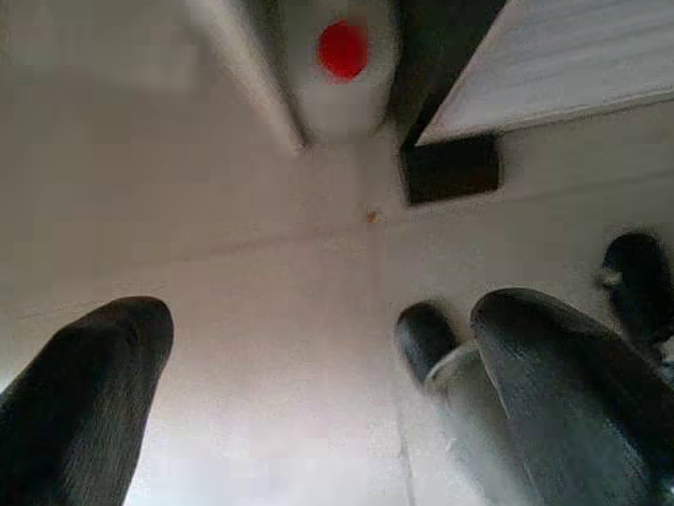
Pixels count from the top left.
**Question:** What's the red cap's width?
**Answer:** Around 1.6 inches across.

